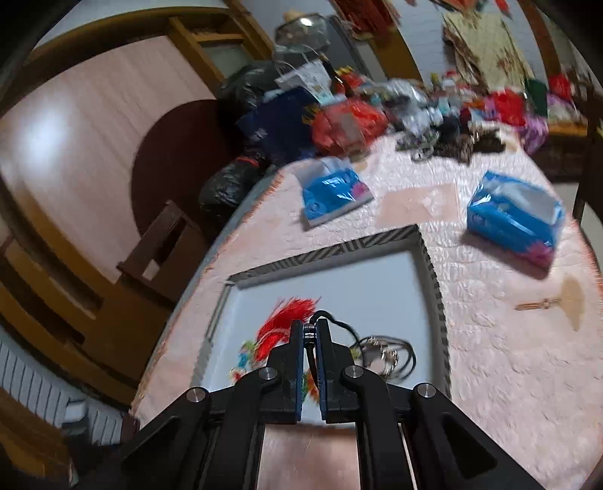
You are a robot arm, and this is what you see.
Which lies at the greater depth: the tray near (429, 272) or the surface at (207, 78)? The surface at (207, 78).
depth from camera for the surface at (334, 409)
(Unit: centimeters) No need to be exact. 6 cm.
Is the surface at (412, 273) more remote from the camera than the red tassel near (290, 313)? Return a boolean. False
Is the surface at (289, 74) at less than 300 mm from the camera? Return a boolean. False
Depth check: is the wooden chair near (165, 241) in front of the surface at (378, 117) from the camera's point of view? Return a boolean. False
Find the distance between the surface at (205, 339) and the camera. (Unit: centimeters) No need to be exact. 33 cm.
